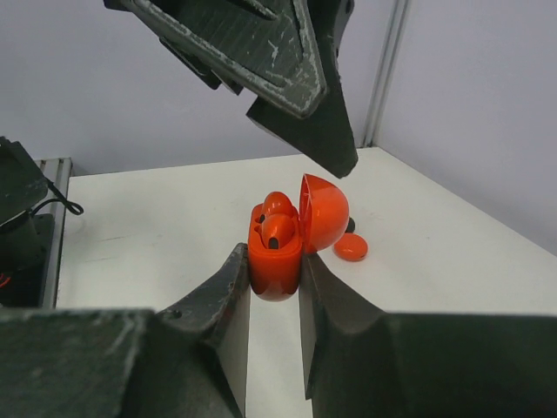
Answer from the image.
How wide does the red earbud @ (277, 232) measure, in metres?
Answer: Close to 0.013m.
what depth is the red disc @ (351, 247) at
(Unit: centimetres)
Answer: Roughly 47.8cm from the viewpoint.
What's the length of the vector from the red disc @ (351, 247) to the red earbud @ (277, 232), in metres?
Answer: It's about 0.373m.
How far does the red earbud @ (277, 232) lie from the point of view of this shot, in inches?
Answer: It's about 4.8in away.
